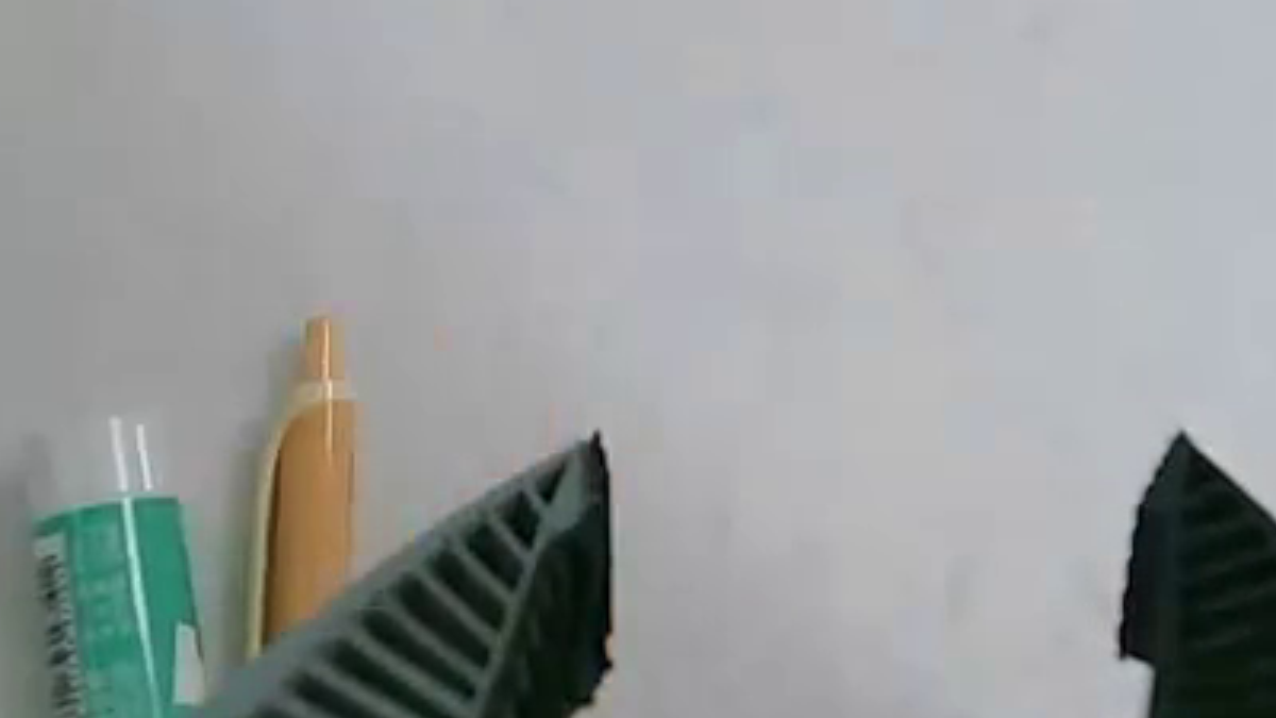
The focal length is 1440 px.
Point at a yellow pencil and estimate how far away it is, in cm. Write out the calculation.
Location: (307, 502)
Edges: (259, 484), (354, 491)
Size in the image = sqrt((354 - 259)^2 + (491 - 484)^2) = 95 px
Actual size: about 1.5 cm
Depth = focal length * actual size / size in the image = 1440 * 1.5 / 95 = 22.7 cm
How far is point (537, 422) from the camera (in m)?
0.24
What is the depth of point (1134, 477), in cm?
26.5
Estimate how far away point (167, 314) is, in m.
0.23
